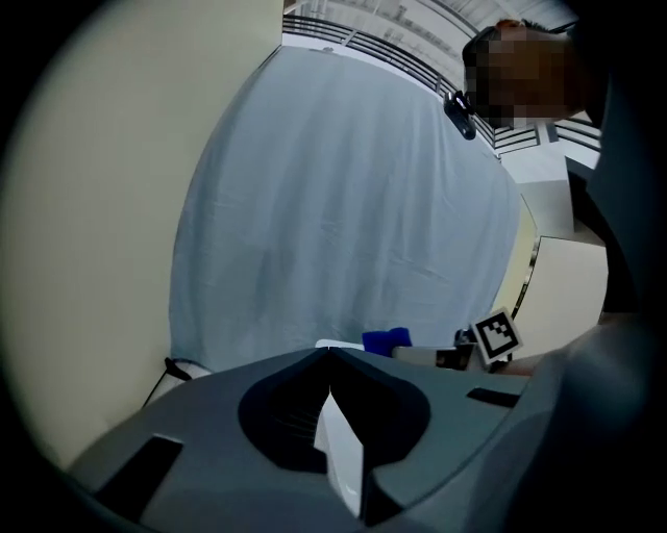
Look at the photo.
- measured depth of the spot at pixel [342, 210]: 54.6 cm
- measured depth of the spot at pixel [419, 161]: 54.6 cm
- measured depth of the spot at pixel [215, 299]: 55.3 cm
